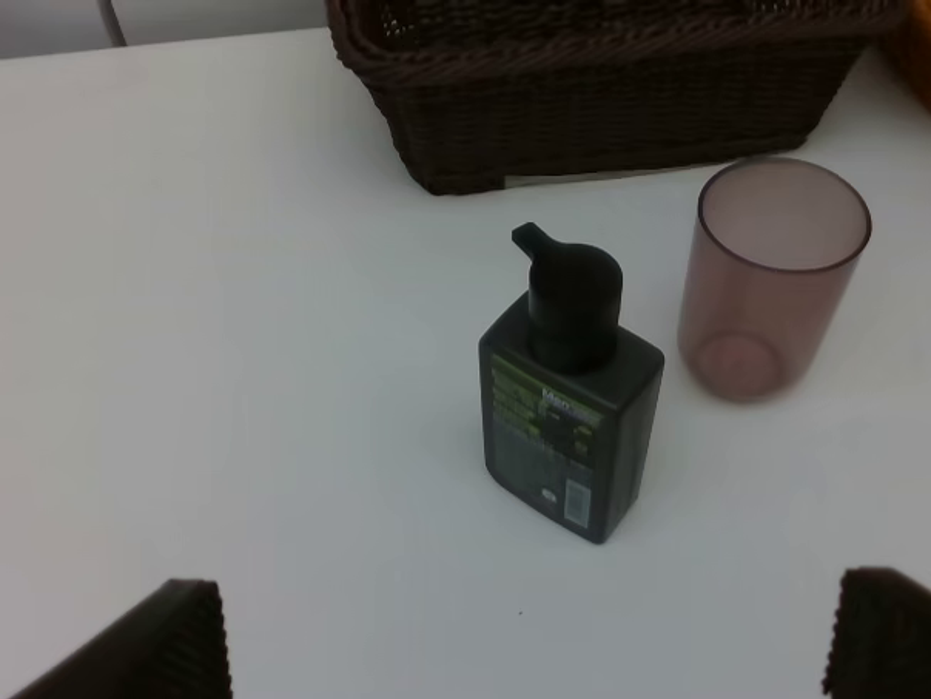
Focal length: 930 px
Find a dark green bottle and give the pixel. x=571, y=418
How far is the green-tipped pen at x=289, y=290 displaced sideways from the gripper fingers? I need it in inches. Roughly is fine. This photo doesn't show any green-tipped pen.
